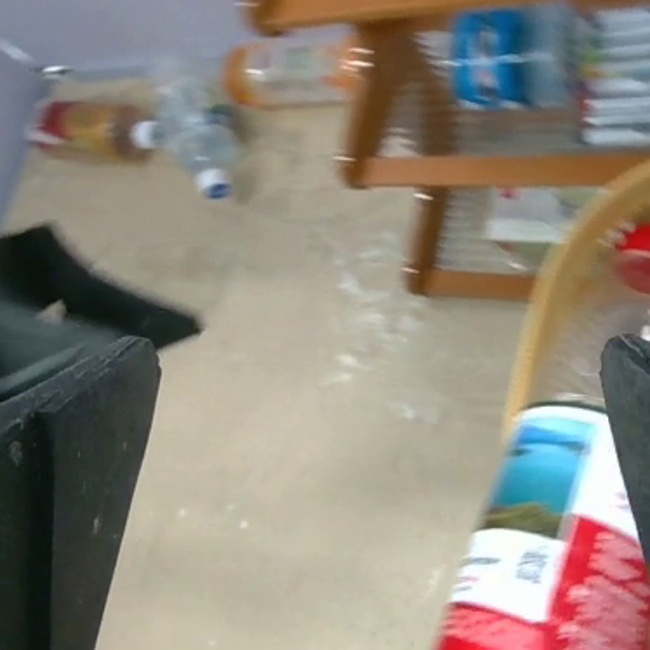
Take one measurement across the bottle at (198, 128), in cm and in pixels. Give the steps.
Actual size ≈ 8.3 cm
Edges: (177, 158), (222, 98)
Size in pixels = √((222 − 177)² + (158 − 98)²) = 75 px
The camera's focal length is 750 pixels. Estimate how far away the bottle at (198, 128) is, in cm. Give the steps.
Depth = focal length × actual size ÷ size in pixels = 750 × 8.3 ÷ 75 = 83.0 cm
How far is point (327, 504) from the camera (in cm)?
64.3
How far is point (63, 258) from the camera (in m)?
0.444
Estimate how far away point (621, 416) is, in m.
0.139
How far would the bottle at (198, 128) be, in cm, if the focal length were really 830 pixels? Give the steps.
Depth = focal length × actual size ÷ size in pixels = 830 × 8.3 ÷ 75 = 91.9 cm
